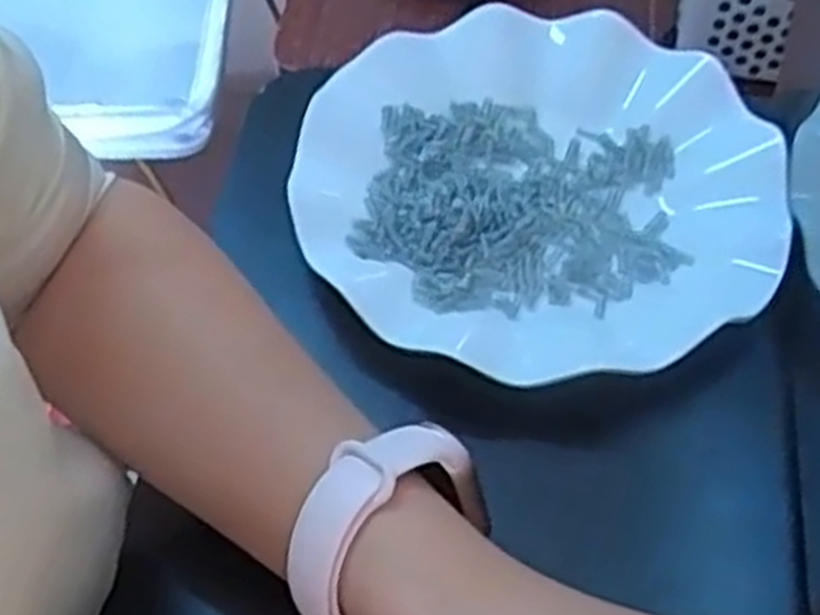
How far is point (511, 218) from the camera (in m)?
0.386
